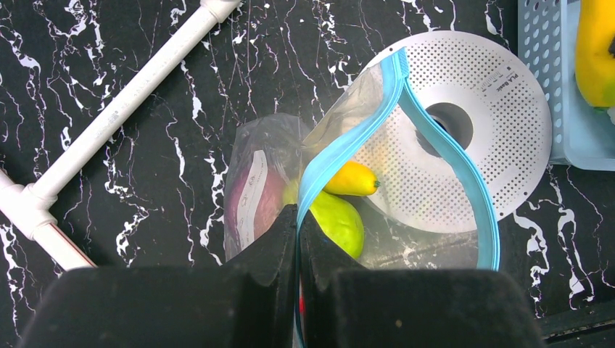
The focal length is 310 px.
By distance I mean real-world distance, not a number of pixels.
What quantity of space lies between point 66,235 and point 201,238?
17.7cm

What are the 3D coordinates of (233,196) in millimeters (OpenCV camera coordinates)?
(-80, 23, 370)

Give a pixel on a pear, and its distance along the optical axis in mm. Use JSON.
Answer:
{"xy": [335, 221], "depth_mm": 260}

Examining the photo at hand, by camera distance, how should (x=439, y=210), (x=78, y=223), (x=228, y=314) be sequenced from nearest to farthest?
(x=228, y=314) → (x=439, y=210) → (x=78, y=223)

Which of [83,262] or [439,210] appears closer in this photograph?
[439,210]

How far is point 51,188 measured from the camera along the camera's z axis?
37.4cm

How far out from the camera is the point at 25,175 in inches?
15.80

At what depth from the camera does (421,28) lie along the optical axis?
0.375 m

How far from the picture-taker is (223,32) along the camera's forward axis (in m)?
0.393

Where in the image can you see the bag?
(355, 124)

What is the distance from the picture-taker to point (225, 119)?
0.386 m

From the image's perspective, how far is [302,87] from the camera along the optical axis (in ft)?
1.253

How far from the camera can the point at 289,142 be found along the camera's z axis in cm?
37.2

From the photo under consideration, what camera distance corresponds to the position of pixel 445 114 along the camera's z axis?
0.318 m

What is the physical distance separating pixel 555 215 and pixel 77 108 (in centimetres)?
59.7

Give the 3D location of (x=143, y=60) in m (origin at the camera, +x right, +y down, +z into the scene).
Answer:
(-0.204, -0.150, 0.399)

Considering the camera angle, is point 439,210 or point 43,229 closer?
point 439,210

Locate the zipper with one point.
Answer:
[435, 144]

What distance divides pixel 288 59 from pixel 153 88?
0.552 ft

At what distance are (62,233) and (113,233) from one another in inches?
2.21
